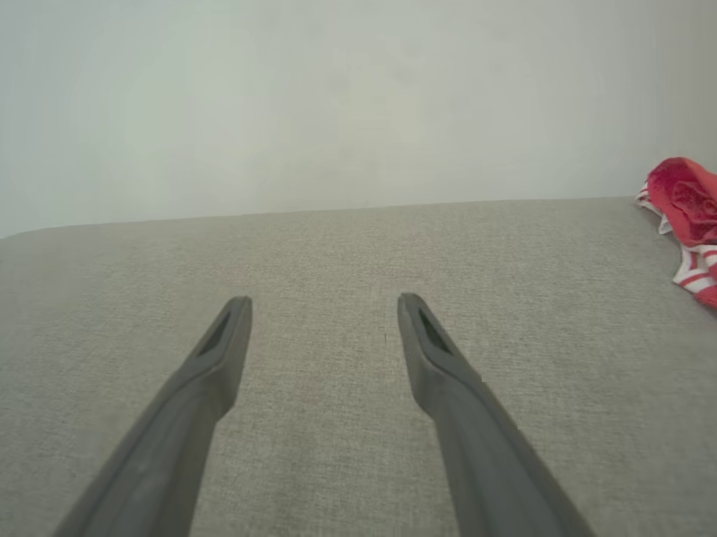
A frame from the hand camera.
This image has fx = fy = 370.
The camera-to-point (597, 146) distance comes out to forty-six centimetres.
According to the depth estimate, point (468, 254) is twenty-six centimetres from the camera.
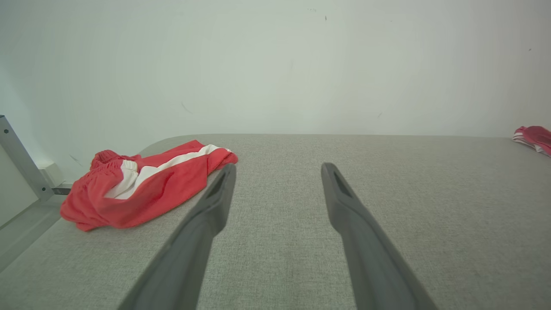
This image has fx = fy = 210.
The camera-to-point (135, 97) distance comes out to sixty-two centimetres.
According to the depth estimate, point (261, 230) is twenty-four centimetres from the camera.
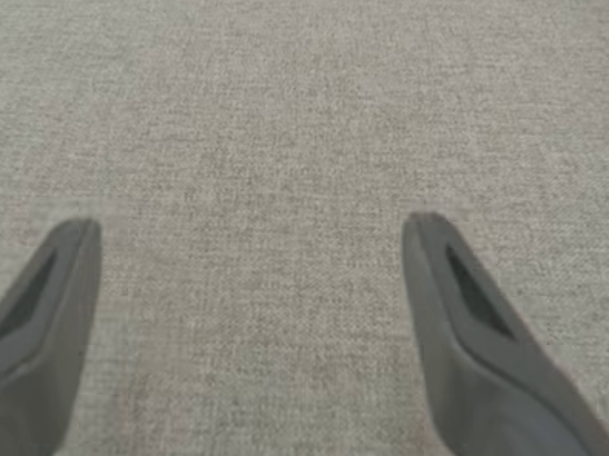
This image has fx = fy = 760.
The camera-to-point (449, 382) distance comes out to nine centimetres.
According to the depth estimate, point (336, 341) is fourteen centimetres from the camera.
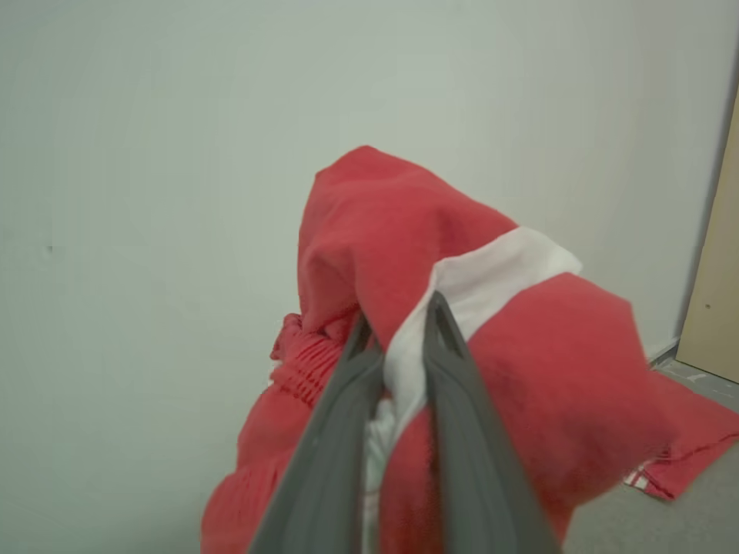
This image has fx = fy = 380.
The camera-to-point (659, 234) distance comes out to eighty-eight centimetres.
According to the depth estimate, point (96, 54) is thirty-three centimetres from the camera.
